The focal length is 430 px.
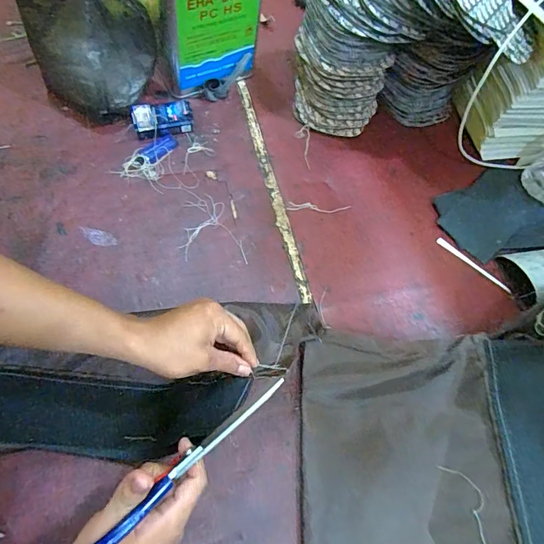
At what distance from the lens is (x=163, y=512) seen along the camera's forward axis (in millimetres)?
353

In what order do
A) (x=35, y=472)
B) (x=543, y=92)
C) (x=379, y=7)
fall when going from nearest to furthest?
(x=35, y=472) < (x=379, y=7) < (x=543, y=92)

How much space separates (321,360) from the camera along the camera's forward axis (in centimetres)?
57.1

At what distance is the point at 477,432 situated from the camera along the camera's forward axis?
1.775ft

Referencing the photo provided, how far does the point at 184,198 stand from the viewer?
2.149ft

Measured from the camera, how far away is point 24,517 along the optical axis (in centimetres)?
46.8

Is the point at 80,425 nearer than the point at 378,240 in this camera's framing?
Yes

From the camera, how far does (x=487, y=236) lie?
0.696 m

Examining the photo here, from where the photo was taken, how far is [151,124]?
0.696 meters

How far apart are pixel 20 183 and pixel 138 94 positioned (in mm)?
242

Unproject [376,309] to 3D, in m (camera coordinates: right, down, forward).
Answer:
(0.147, 0.051, 0.613)

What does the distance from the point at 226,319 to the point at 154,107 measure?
45.9 centimetres

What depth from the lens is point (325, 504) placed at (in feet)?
1.673

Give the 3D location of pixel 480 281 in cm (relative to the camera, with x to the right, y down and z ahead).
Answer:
(31.6, 1.3, 66.4)

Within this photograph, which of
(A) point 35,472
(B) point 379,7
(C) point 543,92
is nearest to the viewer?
(A) point 35,472

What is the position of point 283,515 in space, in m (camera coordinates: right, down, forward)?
(0.012, 0.272, 0.500)

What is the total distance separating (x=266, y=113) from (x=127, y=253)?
362mm

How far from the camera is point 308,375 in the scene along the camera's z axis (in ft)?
1.852

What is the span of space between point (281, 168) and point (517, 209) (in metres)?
0.402

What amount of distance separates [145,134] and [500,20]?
1.777 ft

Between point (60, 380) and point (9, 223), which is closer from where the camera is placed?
point (60, 380)

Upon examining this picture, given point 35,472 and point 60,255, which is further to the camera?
point 60,255

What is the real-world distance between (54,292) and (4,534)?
287 millimetres
